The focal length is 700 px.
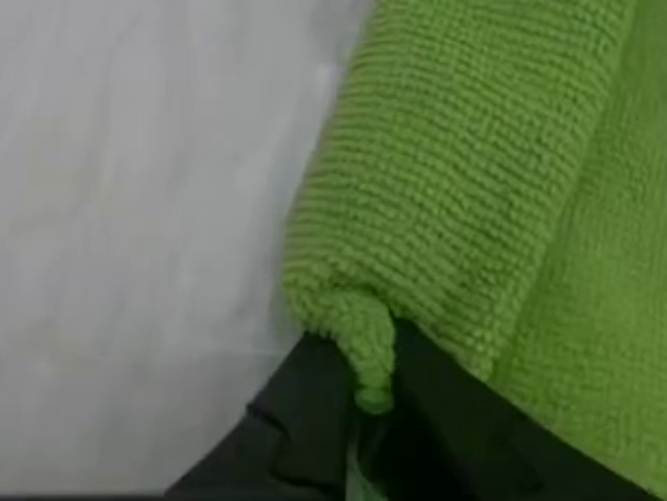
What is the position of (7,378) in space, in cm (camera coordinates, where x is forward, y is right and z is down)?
(10.1, -4.8, 1.9)

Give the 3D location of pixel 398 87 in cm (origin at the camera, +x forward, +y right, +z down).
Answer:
(10.9, 1.0, -2.5)

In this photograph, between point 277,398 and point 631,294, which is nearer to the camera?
point 277,398

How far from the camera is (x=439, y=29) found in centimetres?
11.2

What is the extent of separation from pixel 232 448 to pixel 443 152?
5.8 cm

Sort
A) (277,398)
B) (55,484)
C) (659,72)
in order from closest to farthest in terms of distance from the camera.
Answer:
(277,398) → (55,484) → (659,72)

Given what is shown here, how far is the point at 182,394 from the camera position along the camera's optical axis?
10.5cm

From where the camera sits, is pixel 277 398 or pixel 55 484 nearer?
pixel 277 398

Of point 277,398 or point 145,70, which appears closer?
point 277,398

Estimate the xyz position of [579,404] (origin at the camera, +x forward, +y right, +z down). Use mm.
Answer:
(112, 38, 24)

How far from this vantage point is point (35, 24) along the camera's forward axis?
0.115 meters

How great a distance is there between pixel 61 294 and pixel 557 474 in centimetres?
7.5

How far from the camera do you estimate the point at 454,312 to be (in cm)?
10.4

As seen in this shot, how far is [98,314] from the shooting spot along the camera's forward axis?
10.5 cm

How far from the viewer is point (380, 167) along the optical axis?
0.346 feet

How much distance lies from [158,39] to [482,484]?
89mm

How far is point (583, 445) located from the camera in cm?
11.1

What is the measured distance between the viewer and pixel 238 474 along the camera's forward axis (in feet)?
0.205

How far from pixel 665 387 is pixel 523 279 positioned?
3.1 centimetres

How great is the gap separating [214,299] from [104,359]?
1.9 centimetres

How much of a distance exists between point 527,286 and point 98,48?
80 mm

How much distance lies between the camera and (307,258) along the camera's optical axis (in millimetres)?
104

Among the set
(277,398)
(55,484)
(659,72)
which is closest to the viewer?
(277,398)
